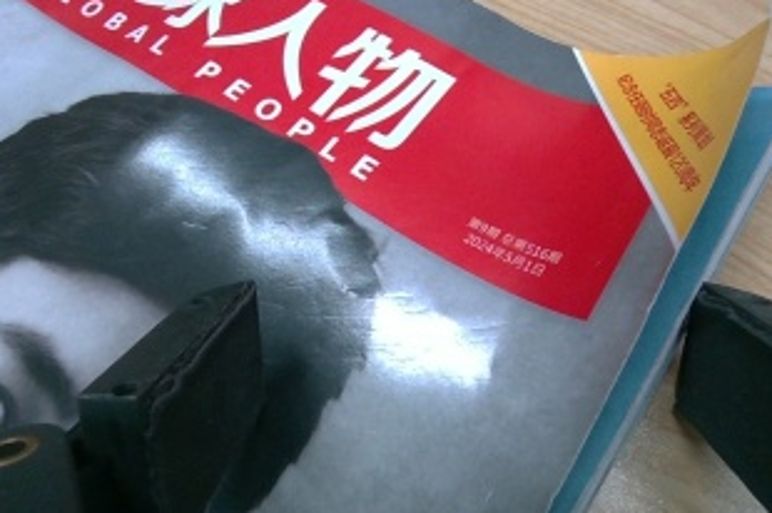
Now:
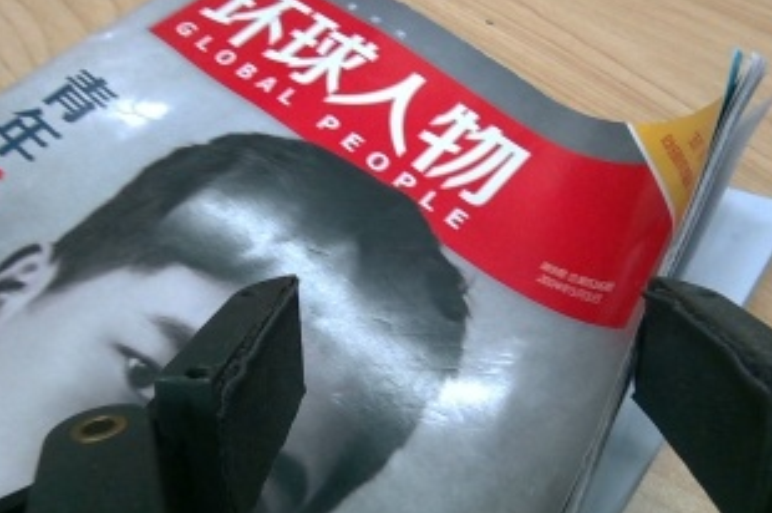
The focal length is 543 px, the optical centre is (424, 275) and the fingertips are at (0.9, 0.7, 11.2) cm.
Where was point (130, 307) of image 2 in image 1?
out of view
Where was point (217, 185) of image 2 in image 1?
[75, 159]
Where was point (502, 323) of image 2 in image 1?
[420, 296]
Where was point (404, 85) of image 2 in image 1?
[300, 15]
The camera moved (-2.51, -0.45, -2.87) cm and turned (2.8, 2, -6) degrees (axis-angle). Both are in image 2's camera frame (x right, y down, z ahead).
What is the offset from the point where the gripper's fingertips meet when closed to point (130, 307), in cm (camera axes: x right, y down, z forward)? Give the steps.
Match in image 1: out of view, so can't triangulate
Estimated depth ~ 13.6 cm
Right of the camera = (x - centre x) * depth / focal length = (130 - 424) * 13.6 / 543 = -7.4 cm
Down from the camera = (y - centre y) * depth / focal length = (307 - 275) * 13.6 / 543 = 0.8 cm
From the fingertips = (right, down, depth) - fingertips = (-7.4, 0.8, 13.6) - (0.9, 0.7, 11.2) = (-8.3, 0.1, 2.4) cm
Between the fingers? no
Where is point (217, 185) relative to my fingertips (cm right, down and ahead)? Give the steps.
Match in image 1: (75, 159)
Lens distortion: small
Corrected for the turn = (75, 159) rotated by (-2.8, -2, 6) degrees = (65, 147)
Parallax in x = 65 - 217 = -152 px
Pixels from centre = 65 - 424 = -359 px
Depth = (focal length * move right - pixels from centre * move ahead) / parallax = (543 * (-2.51) - (-359) * (-2.87)) / (-152) = (-1362.93 - 1030.33) / (-152) = -2393.26 / (-152) = 15.7 cm
Right of the camera = (x - centre x) * depth / focal length = (217 - 424) * 15.7 / 543 = -6.0 cm
Down from the camera = (y - centre y) * depth / focal length = (185 - 275) * 15.7 / 543 = -2.6 cm
From the fingertips = (right, down, depth) - fingertips = (-6.0, -2.6, 15.7) - (0.9, 0.7, 11.2) = (-6.9, -3.3, 4.5) cm
Between the fingers? no
